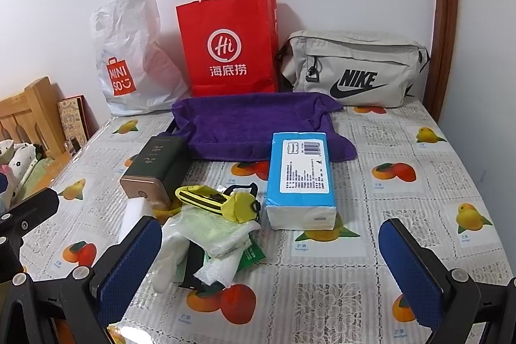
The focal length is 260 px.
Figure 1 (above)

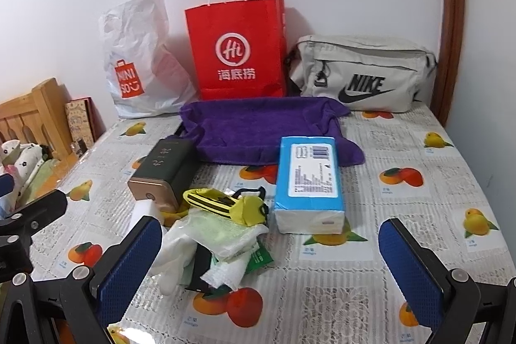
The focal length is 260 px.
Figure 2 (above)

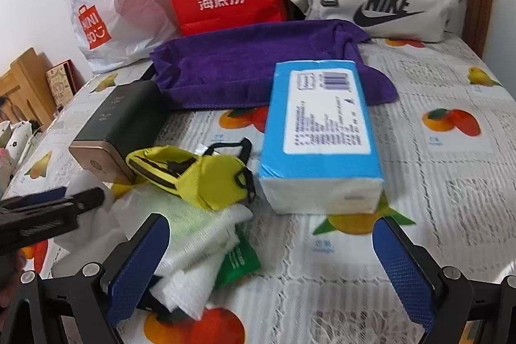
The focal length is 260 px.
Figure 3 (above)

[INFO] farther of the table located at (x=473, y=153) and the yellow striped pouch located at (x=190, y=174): the table
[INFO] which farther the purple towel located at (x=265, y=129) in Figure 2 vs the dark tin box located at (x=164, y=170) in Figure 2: the purple towel
